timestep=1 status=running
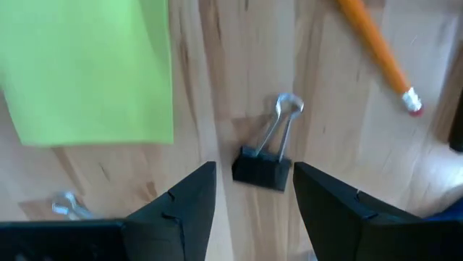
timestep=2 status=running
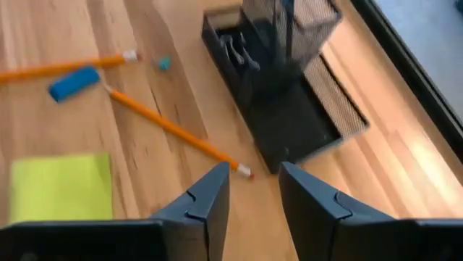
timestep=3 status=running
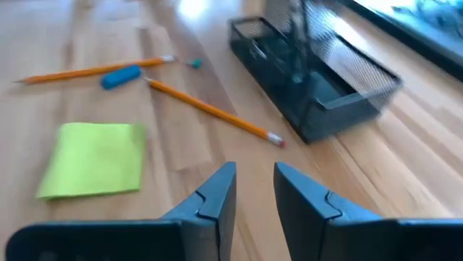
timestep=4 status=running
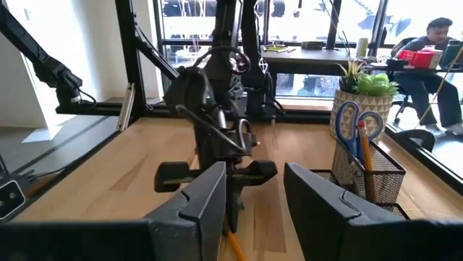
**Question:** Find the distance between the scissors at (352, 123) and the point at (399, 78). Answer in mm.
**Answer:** 2778 millimetres

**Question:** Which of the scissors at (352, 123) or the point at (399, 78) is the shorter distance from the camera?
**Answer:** the scissors at (352, 123)

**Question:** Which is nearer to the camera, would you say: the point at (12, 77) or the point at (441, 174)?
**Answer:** the point at (441, 174)

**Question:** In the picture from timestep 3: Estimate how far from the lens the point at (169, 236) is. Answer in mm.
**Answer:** 35 millimetres

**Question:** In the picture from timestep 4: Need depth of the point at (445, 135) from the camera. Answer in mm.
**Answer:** 2592 millimetres

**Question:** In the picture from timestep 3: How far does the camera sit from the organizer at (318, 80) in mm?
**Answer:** 304 millimetres

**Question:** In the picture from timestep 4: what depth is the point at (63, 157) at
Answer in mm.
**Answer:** 2020 millimetres

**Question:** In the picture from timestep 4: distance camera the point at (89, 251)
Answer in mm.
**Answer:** 36 millimetres

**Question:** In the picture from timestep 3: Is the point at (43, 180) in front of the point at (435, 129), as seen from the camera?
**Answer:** yes

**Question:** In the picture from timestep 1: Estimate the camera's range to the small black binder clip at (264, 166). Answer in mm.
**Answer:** 141 millimetres

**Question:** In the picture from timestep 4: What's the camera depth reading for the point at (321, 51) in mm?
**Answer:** 1193 millimetres

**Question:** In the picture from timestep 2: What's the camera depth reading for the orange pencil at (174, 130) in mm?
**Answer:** 248 millimetres

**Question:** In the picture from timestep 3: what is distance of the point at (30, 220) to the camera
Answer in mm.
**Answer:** 179 millimetres

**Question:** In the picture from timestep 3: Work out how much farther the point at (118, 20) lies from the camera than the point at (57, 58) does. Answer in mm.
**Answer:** 76 millimetres

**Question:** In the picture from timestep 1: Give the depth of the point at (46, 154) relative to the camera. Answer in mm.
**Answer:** 132 millimetres

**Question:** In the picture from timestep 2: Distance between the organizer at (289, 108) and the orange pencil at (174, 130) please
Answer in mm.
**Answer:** 140 millimetres

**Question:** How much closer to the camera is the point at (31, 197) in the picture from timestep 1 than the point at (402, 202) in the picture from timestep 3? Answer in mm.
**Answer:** 60 millimetres

